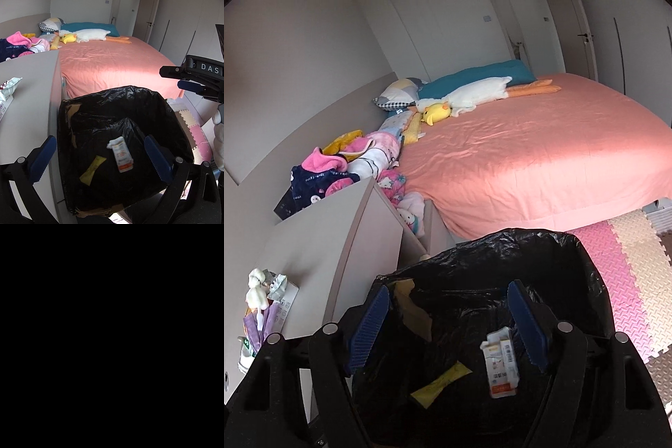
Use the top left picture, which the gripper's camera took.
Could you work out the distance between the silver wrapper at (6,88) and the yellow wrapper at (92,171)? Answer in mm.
372 millimetres.

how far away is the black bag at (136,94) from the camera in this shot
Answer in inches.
16.2 inches.

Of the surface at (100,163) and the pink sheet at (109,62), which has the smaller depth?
The surface at (100,163).

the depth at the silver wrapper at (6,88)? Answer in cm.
12.4 centimetres.

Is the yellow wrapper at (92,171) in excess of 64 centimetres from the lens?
No.

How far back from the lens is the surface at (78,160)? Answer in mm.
390 millimetres.

